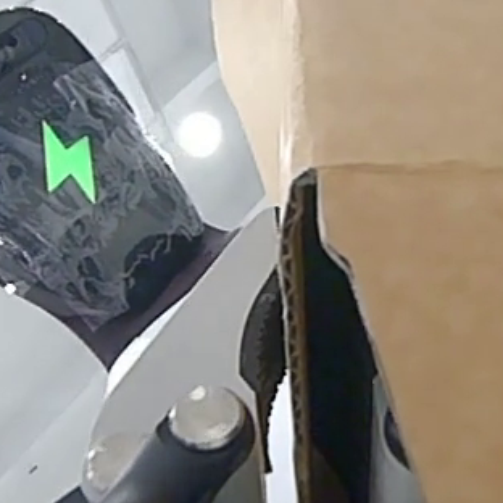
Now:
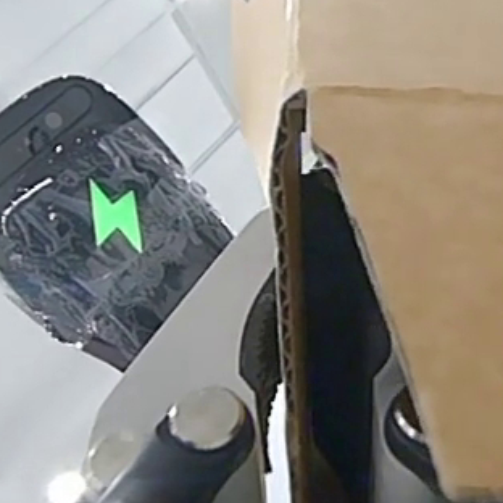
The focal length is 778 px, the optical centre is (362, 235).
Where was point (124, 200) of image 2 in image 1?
[79, 147]
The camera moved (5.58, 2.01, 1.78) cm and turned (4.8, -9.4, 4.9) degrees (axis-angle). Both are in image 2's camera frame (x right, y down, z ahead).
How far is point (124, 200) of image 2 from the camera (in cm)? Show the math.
Same point in image 1: (79, 147)
Lens distortion: small
With the camera's turn undone = (79, 147) rotated by (-4.8, 9.4, -4.9) degrees = (214, 233)
Shift in x = 214 - 124 = 90 px
Pixels from centre = 214 - 362 = -148 px
Depth = (focal length * move right - pixels from centre * move ahead) / shift = (778 * 5.58 - (-148) * 1.78) / 90 = (4341.24 - (-263.44)) / 90 = 4604.68 / 90 = 51.2 cm
